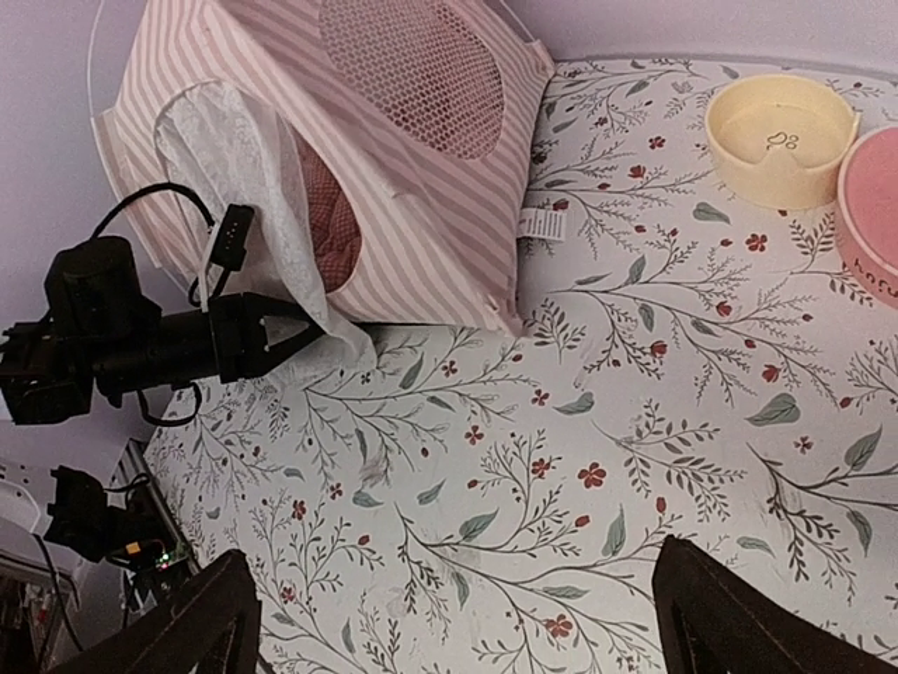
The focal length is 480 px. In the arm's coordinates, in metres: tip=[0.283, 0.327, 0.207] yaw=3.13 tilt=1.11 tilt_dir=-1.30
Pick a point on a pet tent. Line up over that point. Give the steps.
Pet tent: at (463, 239)
Where the gripper would land: (628, 590)
Offset right in the image ≈ -0.058 m
Offset up in the image ≈ 0.234 m
Image right, in the arm's axes = (cos(yaw), sin(yaw)) = (cos(3.13), sin(3.13)) = (-1.000, 0.012)
Image up, in the arm's axes = (-sin(yaw), cos(yaw)) = (-0.012, -1.000)
Move = offset right · image right + offset up · image up = -0.058 · (-1.000, 0.012) + 0.234 · (-0.012, -1.000) = (0.055, -0.235) m
New position = tip + move = (0.283, 0.327) + (0.055, -0.235) = (0.338, 0.092) m
Length of the move = √(0.055² + (-0.235)²) = 0.241 m
Lined up to begin with (within 0.02 m)? 0.241 ≥ 0.02, so no
